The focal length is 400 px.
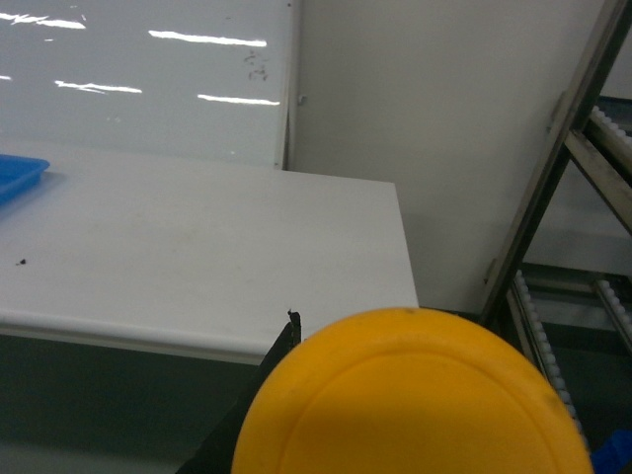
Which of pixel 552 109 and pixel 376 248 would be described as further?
pixel 552 109

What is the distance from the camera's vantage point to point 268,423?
2.59 inches

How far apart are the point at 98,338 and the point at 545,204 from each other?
102.0cm

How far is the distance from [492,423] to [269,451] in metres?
0.036

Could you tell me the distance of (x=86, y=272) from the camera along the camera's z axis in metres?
0.530

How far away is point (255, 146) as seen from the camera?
0.865 m

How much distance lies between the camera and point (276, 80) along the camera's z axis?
32.56 inches

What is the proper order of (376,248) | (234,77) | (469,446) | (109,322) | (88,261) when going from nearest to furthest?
(469,446) < (109,322) < (88,261) < (376,248) < (234,77)

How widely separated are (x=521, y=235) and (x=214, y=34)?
0.892 metres

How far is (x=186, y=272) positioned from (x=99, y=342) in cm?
13.5

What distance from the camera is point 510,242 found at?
109.9cm

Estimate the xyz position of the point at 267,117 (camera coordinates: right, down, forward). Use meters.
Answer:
(-0.119, -0.281, 0.847)

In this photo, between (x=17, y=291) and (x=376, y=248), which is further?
(x=376, y=248)

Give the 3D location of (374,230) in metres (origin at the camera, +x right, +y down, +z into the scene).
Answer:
(0.090, -0.031, 0.693)

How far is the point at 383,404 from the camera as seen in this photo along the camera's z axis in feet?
0.217

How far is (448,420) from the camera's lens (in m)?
0.065

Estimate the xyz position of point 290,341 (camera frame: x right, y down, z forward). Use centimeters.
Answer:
(-0.8, 2.4, 10.3)

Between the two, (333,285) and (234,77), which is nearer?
(333,285)

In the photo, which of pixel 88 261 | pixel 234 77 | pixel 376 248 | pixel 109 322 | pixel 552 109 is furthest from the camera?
pixel 552 109

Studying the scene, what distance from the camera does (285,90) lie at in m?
0.828

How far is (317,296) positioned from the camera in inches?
21.15

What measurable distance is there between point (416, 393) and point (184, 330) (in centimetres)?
44.1
